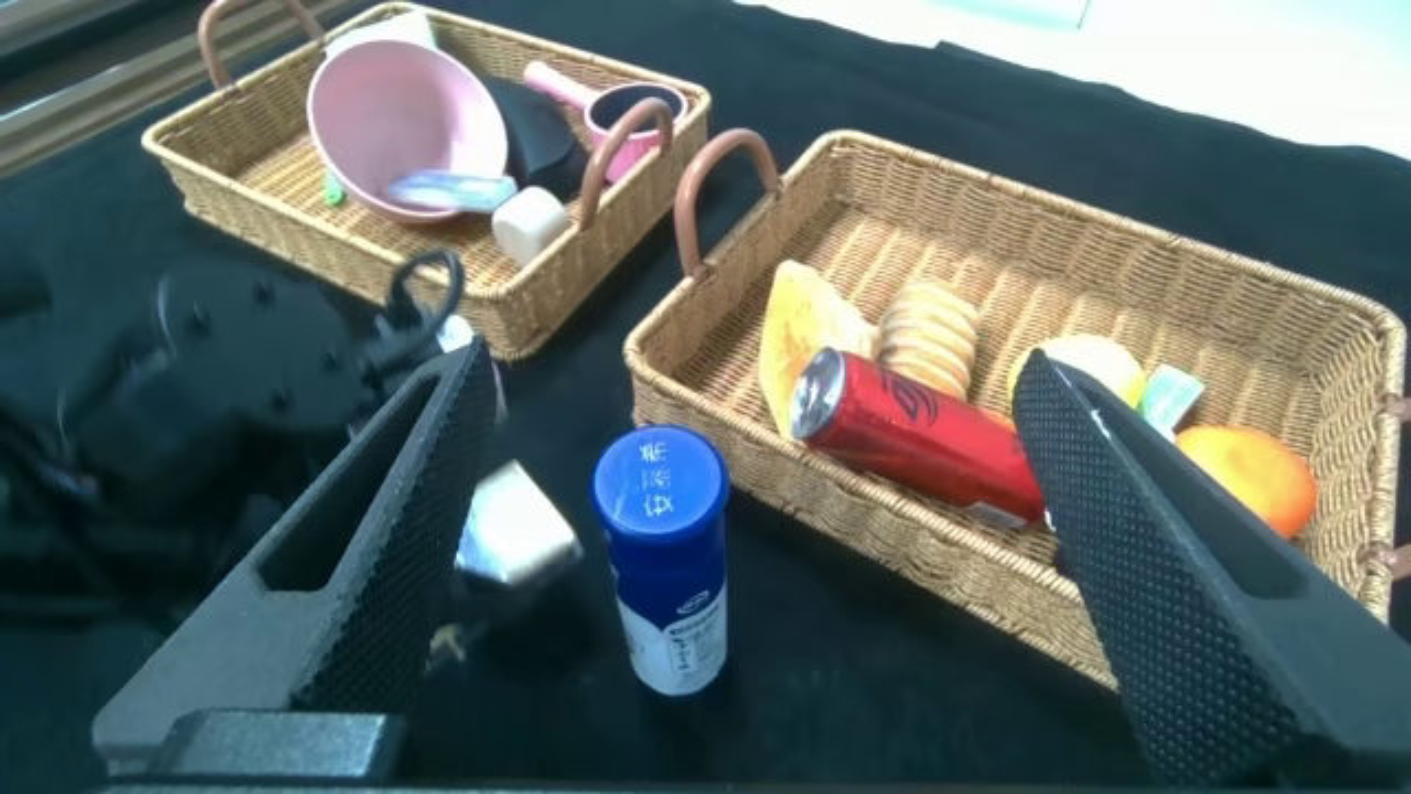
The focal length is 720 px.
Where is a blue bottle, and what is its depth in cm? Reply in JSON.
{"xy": [669, 550], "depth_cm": 24.9}
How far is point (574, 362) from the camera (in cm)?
51.8
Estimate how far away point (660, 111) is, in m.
0.515
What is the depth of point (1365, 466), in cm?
39.2
